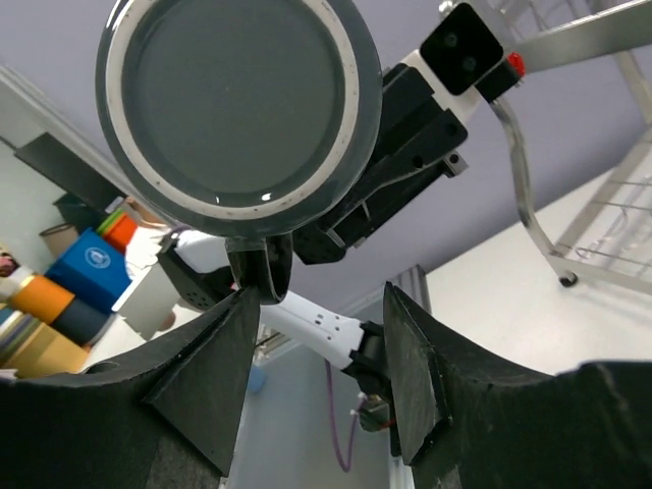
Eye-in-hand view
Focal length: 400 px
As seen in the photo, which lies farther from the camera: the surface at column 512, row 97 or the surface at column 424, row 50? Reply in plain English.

The surface at column 512, row 97 is the farther one.

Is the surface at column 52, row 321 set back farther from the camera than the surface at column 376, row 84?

yes

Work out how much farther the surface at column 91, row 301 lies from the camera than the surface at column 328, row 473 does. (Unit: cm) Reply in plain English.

The surface at column 91, row 301 is 213.9 cm farther back.

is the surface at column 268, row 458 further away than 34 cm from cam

yes

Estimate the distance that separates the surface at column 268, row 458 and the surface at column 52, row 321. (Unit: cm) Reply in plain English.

They're about 241.4 cm apart.

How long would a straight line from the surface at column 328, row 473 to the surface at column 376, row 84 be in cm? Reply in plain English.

About 68.9 cm, straight-line.

